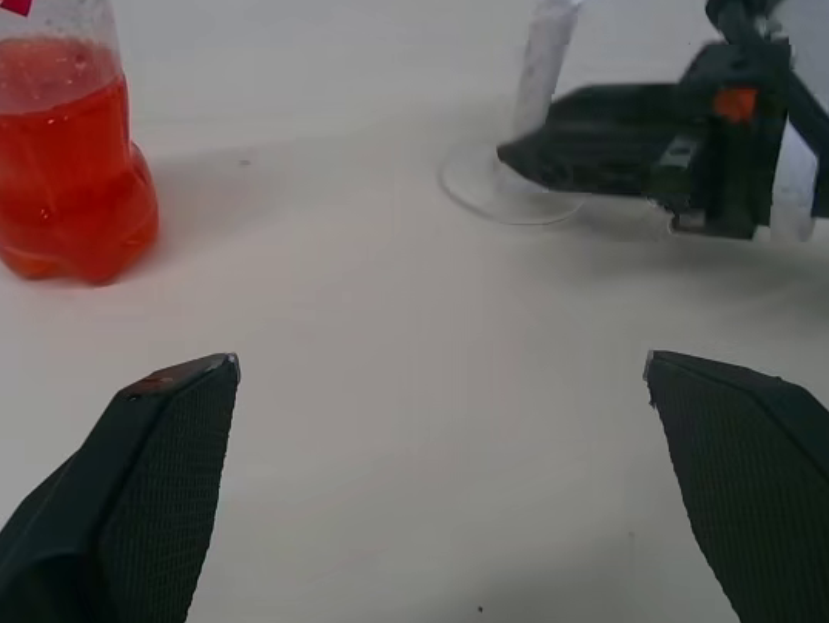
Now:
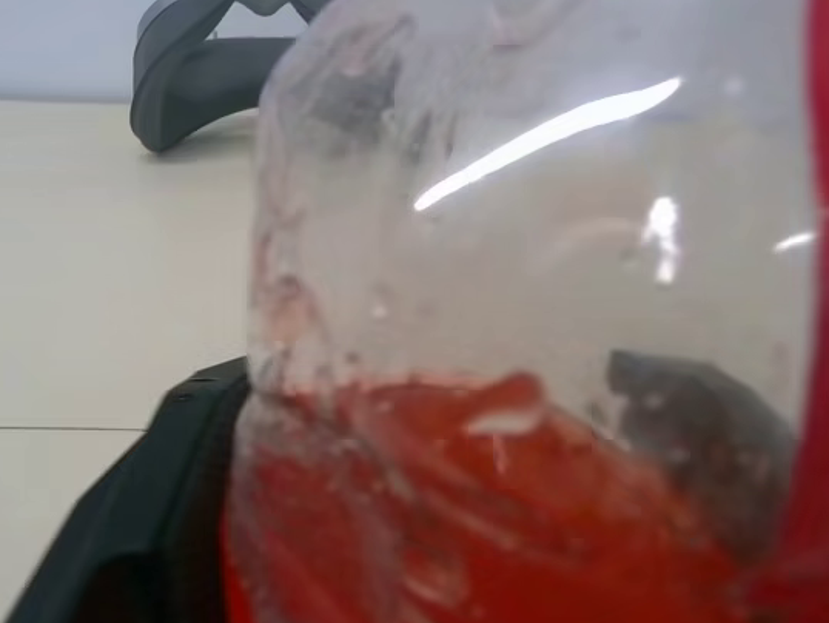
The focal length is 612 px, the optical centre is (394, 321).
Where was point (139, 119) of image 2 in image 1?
out of view
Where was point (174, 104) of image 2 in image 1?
out of view
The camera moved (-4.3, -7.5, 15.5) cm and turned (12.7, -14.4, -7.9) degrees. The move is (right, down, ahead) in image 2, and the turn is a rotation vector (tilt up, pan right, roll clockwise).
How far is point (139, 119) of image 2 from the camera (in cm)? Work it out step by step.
Match in image 1: out of view, so can't triangulate
Depth ≈ 35.3 cm
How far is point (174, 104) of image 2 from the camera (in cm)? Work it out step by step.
Match in image 1: out of view, so can't triangulate
Depth ≈ 35.6 cm
